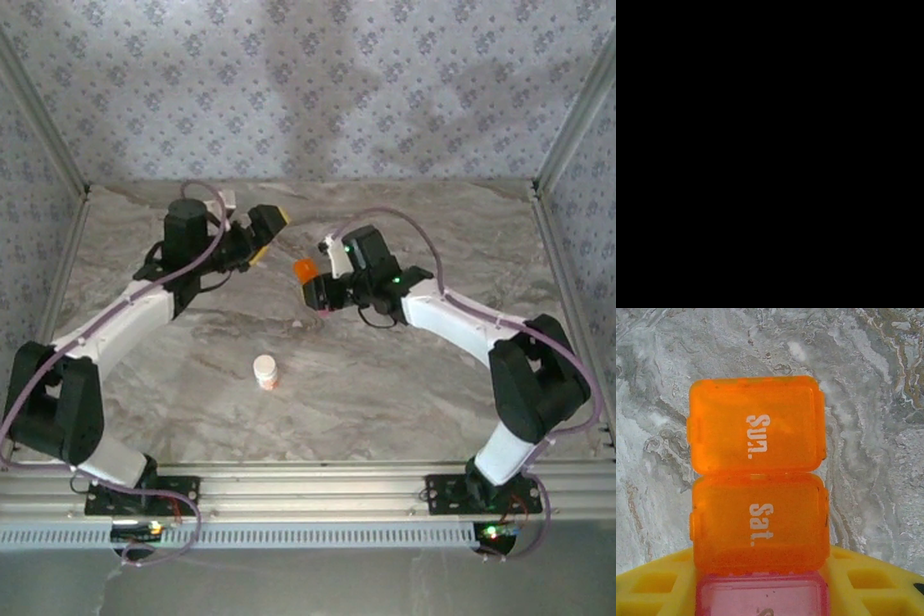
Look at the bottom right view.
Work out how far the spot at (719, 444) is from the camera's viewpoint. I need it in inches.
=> Around 2.8 inches
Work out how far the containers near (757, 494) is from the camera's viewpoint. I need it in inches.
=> Around 2.8 inches
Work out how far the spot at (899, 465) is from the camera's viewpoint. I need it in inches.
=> Around 7.9 inches
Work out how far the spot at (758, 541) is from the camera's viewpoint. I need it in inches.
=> Around 2.8 inches
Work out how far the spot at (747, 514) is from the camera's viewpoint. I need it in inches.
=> Around 2.8 inches
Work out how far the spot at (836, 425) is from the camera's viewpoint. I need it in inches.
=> Around 9.0 inches
